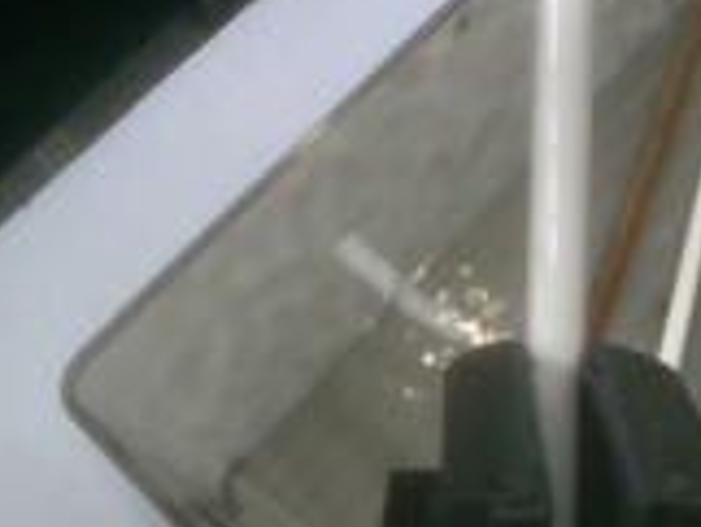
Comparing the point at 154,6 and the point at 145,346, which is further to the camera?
the point at 154,6

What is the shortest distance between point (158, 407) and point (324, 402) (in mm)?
54

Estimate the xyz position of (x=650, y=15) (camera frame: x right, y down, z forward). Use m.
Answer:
(0.104, -0.085, 0.323)

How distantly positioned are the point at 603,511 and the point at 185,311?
185mm

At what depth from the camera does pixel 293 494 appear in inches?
11.07

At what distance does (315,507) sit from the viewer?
27.7cm

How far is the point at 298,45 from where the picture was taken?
0.390m

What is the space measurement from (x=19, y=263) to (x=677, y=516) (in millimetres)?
344

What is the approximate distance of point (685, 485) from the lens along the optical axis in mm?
71

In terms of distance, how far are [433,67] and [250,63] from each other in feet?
0.469

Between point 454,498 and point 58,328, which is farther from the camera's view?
point 58,328

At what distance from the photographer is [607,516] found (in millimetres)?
78

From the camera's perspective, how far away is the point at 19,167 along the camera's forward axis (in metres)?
1.344

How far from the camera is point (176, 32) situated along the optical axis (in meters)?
1.432

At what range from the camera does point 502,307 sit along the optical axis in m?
0.289

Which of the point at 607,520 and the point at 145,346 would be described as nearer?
the point at 607,520

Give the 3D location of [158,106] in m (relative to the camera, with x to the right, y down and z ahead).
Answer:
(-0.075, -0.062, 0.399)
